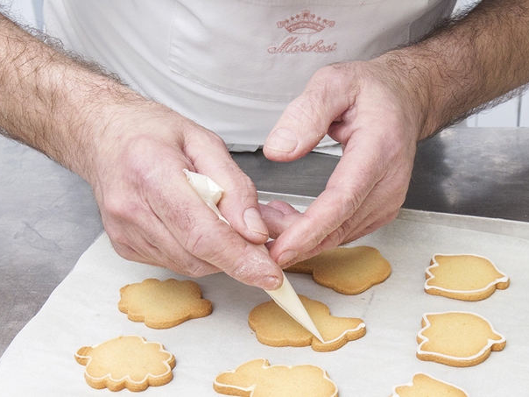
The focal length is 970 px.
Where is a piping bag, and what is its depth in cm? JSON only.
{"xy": [285, 287], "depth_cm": 60.8}
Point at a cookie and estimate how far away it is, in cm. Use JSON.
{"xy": [295, 333], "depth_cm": 62.0}
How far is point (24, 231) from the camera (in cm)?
74.1
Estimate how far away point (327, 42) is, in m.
0.76
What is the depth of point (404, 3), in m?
0.76
